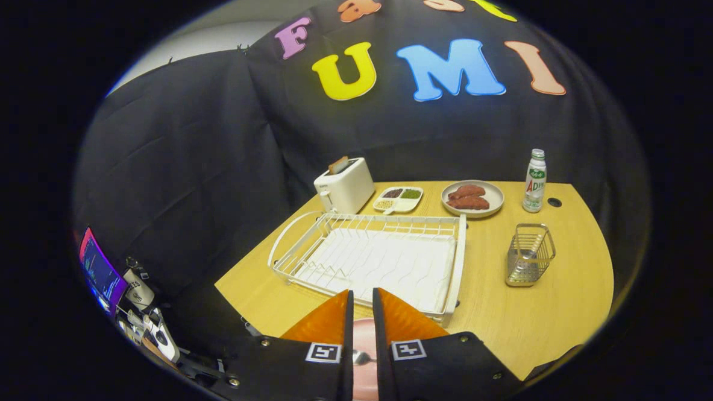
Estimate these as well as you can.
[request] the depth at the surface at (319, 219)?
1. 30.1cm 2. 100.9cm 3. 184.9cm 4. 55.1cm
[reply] 4
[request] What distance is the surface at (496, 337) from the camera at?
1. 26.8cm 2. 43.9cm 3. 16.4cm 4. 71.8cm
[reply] 3
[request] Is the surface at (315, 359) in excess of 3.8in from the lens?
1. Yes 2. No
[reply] 2
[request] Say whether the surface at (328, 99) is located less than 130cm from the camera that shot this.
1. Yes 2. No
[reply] 1
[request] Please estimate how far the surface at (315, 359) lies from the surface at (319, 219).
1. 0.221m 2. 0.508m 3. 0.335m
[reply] 2
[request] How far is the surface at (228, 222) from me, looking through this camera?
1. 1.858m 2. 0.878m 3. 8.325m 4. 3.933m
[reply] 2
